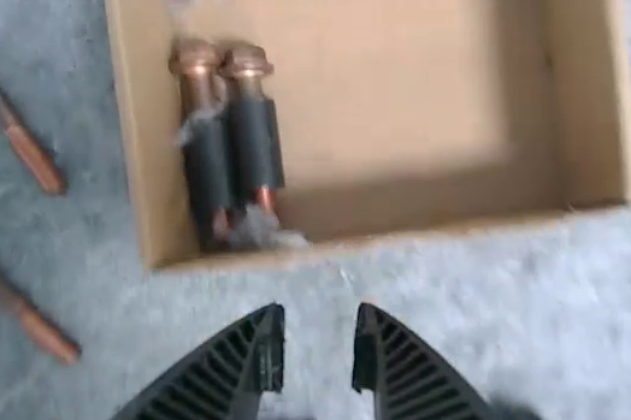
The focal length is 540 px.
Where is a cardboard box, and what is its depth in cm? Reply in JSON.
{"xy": [450, 87], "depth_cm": 21.5}
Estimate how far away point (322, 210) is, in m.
0.218
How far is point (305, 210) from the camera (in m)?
0.218
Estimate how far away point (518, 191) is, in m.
0.211
